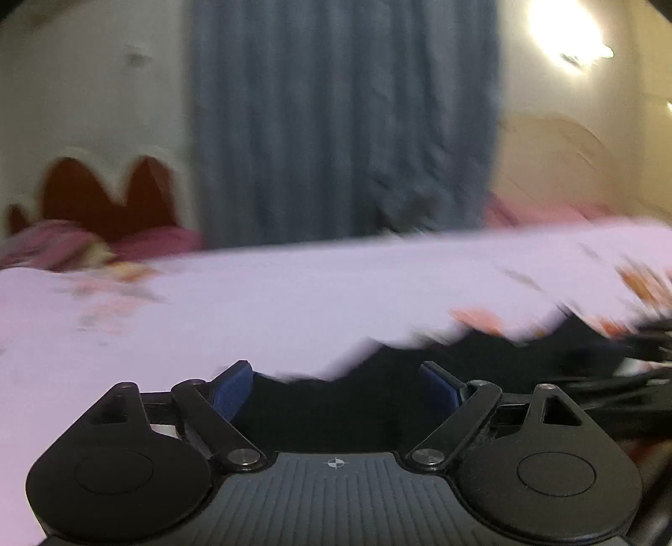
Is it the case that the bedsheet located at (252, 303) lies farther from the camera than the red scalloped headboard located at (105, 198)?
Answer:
No
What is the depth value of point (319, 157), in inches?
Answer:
52.4 in
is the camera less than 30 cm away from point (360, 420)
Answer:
Yes
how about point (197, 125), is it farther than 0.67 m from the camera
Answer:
Yes
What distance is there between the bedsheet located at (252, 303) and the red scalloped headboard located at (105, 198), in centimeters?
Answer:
152.4 cm
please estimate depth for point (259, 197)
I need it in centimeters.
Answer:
137.7 cm
